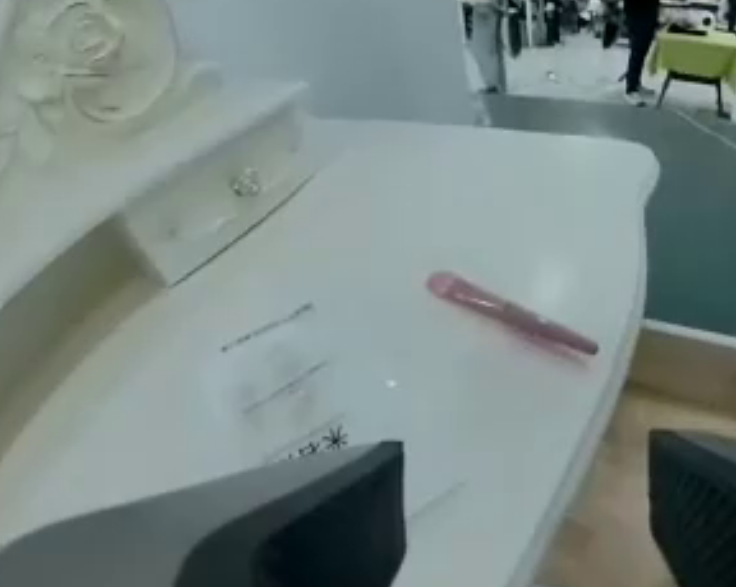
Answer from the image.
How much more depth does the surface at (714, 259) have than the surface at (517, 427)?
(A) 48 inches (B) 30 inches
B

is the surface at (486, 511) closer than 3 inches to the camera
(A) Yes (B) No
B

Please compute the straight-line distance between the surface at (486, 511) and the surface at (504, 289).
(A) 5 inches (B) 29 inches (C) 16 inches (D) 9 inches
A

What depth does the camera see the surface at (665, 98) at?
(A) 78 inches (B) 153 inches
A

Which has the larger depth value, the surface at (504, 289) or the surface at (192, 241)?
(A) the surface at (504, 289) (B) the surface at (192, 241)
B

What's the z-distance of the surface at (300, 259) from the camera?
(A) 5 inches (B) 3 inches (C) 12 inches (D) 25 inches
C

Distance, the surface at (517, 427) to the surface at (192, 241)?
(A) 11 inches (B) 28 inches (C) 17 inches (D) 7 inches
A

